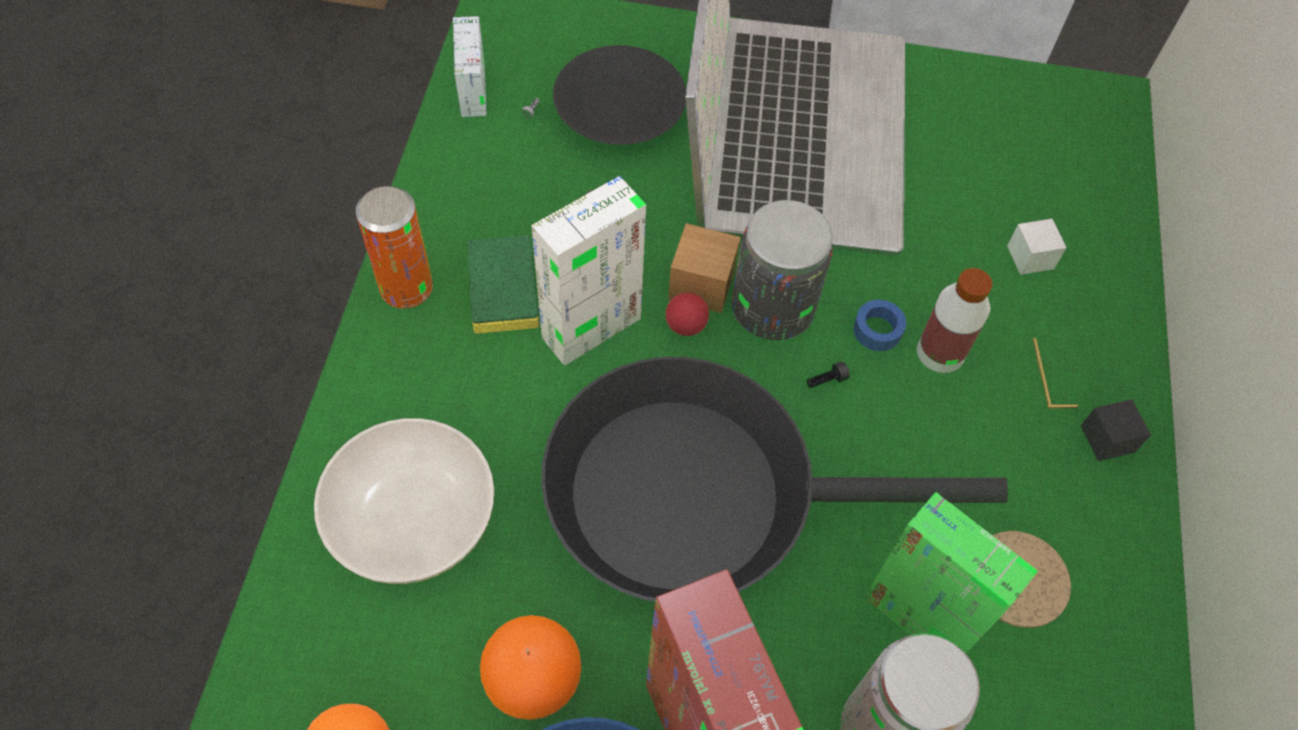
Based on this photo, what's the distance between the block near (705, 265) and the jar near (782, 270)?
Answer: 0.10 metres
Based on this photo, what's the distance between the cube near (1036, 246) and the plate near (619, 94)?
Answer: 0.48 metres
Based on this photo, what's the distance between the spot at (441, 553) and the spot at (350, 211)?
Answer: 1.32 metres
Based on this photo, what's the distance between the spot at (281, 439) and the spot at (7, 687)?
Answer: 0.54 metres
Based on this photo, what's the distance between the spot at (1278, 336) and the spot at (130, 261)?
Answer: 1.89 metres
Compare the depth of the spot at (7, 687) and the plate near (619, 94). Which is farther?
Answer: the spot at (7, 687)
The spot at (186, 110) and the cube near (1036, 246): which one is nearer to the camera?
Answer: the cube near (1036, 246)
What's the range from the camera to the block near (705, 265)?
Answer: 1.11 metres
